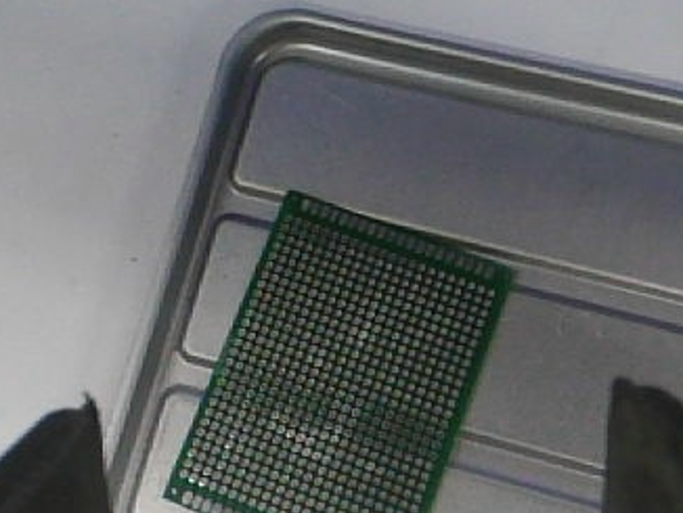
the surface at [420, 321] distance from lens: 0.251 meters
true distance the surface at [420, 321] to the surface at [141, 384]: 0.069 meters
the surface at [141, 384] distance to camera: 0.251 meters
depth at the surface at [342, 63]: 0.264 meters
